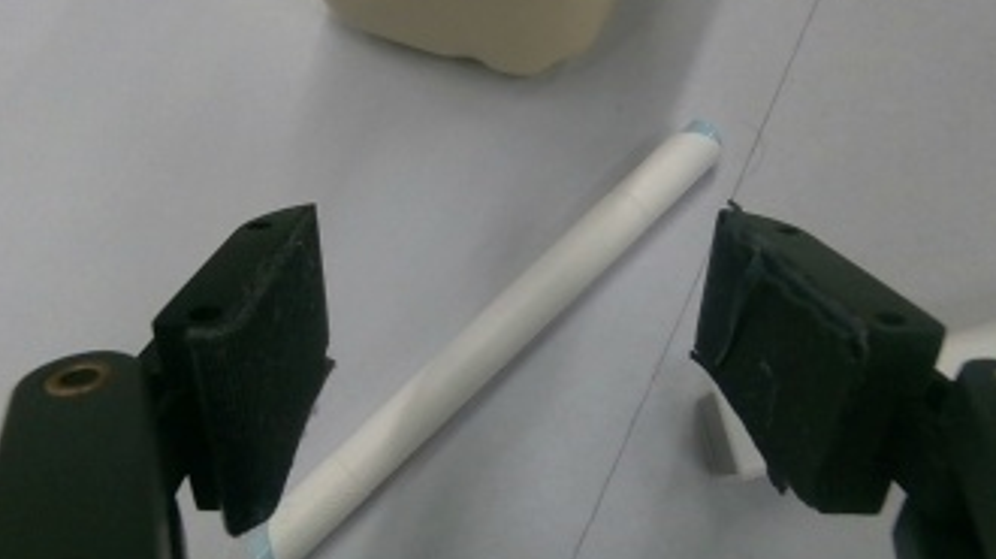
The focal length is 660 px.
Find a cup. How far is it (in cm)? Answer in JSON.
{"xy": [472, 7], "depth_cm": 15.3}
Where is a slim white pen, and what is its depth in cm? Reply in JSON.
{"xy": [496, 342], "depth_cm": 15.1}
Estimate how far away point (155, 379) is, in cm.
7.9
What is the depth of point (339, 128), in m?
0.18
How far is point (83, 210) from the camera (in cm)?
18.2
